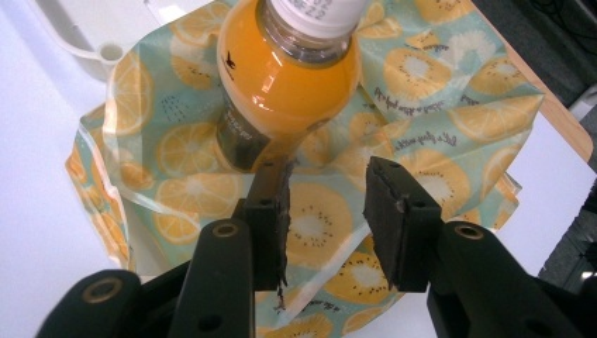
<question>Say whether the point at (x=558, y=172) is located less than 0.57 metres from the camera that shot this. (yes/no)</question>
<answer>Yes</answer>
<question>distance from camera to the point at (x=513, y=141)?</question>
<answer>0.184 metres</answer>
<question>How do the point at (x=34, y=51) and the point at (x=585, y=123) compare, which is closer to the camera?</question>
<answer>The point at (x=34, y=51)</answer>
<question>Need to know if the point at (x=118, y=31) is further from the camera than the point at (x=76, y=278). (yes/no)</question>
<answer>Yes</answer>
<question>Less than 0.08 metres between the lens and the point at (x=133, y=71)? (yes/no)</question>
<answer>No</answer>
